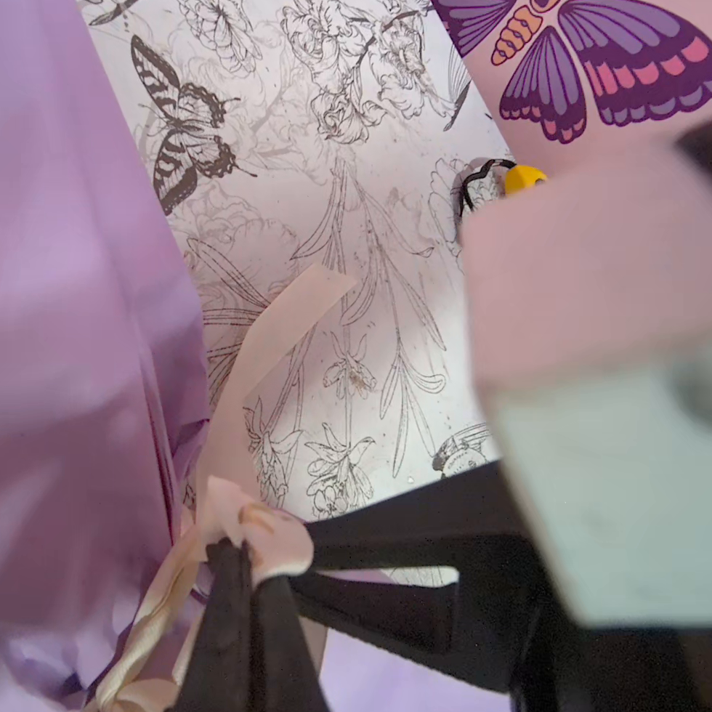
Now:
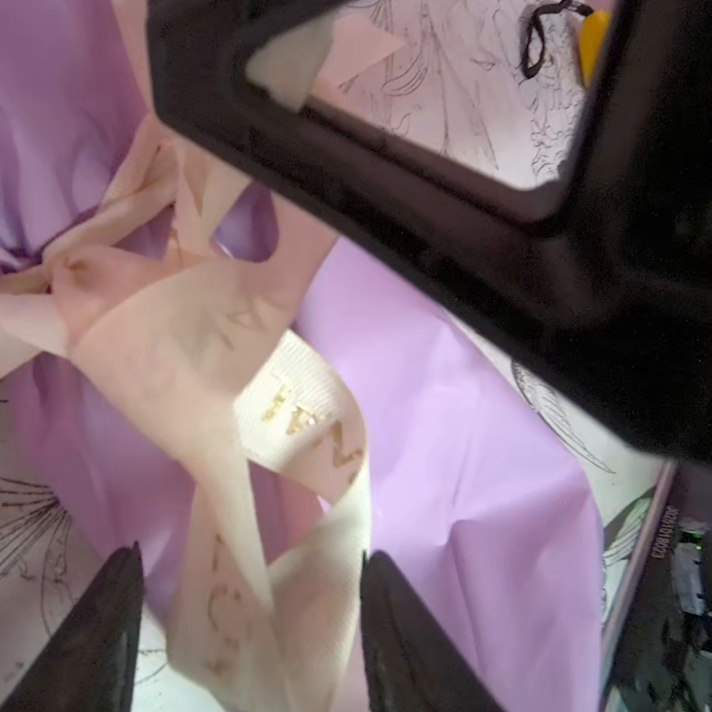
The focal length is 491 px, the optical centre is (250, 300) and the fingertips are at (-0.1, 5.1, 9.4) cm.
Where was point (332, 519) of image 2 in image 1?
out of view
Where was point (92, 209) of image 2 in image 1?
[127, 630]
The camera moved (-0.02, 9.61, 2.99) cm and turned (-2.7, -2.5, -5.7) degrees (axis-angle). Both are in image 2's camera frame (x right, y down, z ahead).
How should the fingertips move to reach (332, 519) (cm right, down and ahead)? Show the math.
In image 1: out of view, so can't triangulate
Depth by eye ≈ 9.8 cm
Right of the camera ≈ 1.7 cm
Down from the camera ≈ 4.1 cm
Offset = (right, down, depth) - fingertips = (1.7, 4.1, 9.8) - (-0.1, 5.1, 9.4) = (1.8, -1.0, 0.4) cm
Would closing now pinch that exact spot? maybe
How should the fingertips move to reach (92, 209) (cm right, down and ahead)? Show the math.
In image 1: (127, 630)
Lens distortion: small
With the camera's turn undone = (127, 630) rotated by (2.7, 2.5, 5.7) degrees = (123, 582)
Parallax in y = 582 - 209 = 373 px
Pixels from centre = 582 - 300 = 282 px
Depth = (focal length · move down - pixels from centre · move ahead) / parallax = (491 · 9.61 - 282 · 2.99) / 373 = (4718.51 - 843.18) / 373 = 3875.33 / 373 = 10.4 cm
Right of the camera = (x - centre x) · depth / focal length = (92 - 250) · 10.4 / 491 = -3.3 cm
Down from the camera = (y - centre y) · depth / focal length = (209 - 300) · 10.4 / 491 = -1.9 cm
Offset = (right, down, depth) - fingertips = (-3.3, -1.9, 10.4) - (-0.1, 5.1, 9.4) = (-3.2, -7.0, 1.0) cm
Would closing now pinch that exact spot? no
